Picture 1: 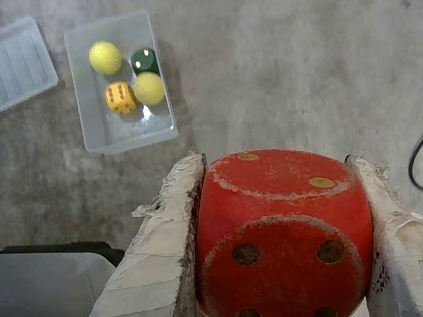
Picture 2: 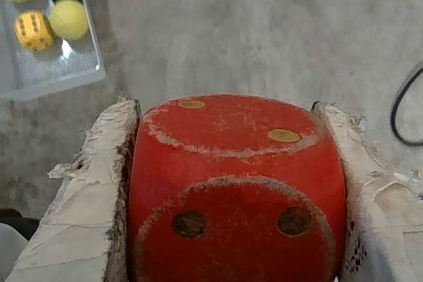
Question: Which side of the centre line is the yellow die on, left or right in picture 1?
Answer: Left

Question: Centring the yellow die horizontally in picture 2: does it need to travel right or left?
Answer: Right

